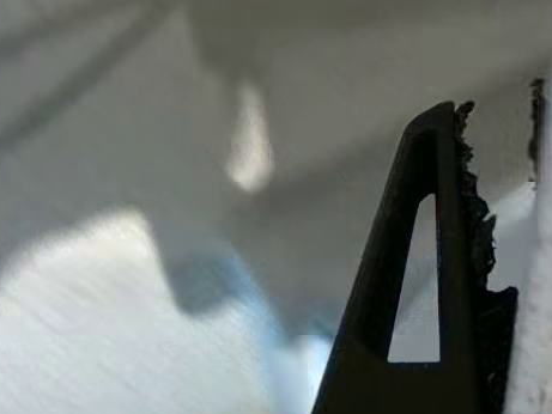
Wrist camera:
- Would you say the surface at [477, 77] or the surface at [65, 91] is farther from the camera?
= surface at [477, 77]
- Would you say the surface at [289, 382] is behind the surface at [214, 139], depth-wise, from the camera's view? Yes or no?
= yes
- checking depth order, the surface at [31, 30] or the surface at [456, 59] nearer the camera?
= surface at [31, 30]
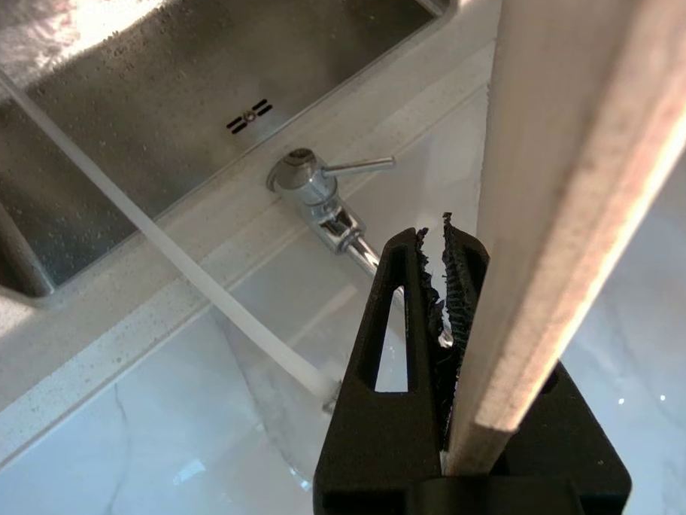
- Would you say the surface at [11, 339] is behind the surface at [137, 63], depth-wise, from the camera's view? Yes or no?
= no
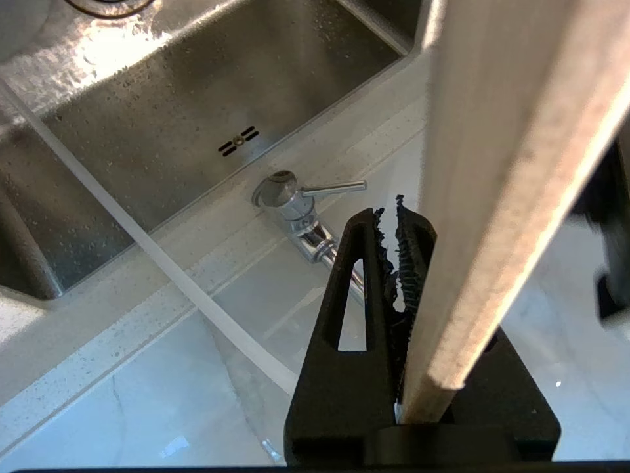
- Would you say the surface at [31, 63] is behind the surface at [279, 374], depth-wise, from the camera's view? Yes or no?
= yes
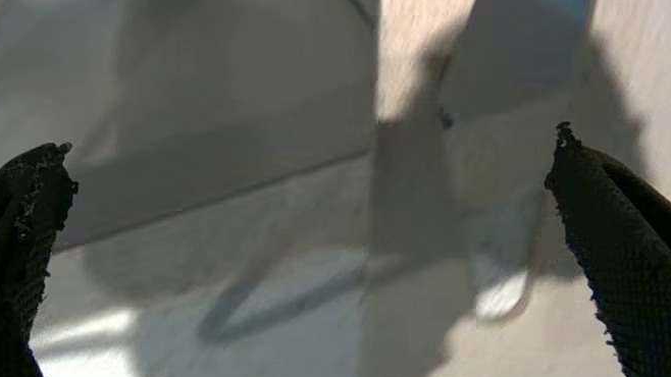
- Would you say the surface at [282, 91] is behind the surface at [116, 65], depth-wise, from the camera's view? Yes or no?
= no
